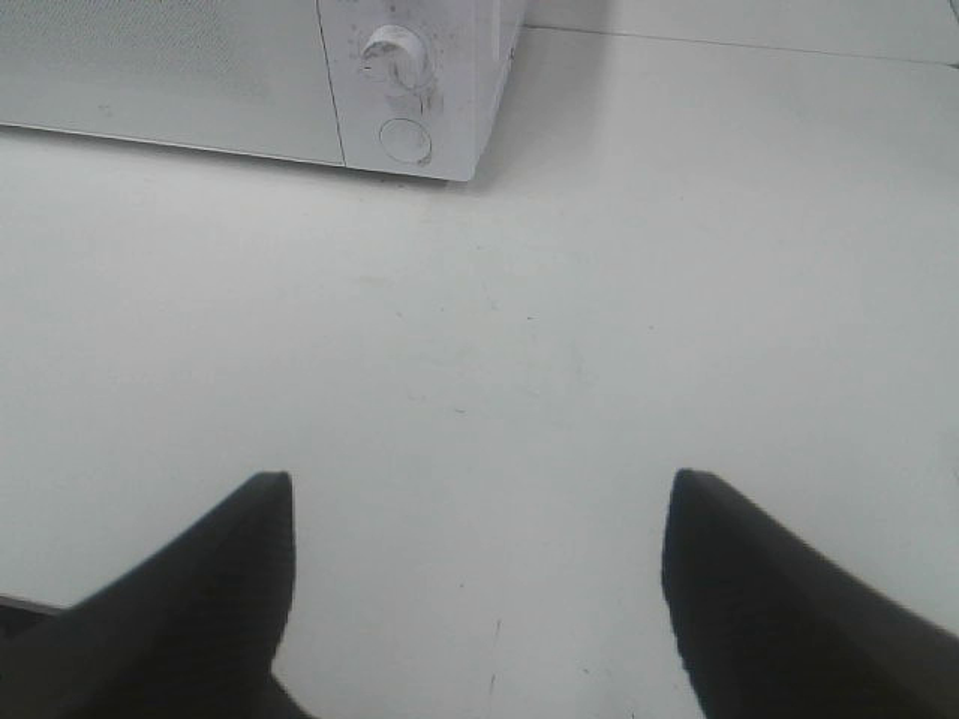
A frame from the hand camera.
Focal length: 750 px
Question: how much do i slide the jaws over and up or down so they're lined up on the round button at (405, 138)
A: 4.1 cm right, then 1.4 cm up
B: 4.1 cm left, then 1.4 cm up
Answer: B: 4.1 cm left, then 1.4 cm up

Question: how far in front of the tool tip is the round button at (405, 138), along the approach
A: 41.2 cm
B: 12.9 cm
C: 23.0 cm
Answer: A: 41.2 cm

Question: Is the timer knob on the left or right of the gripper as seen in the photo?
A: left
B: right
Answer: A: left

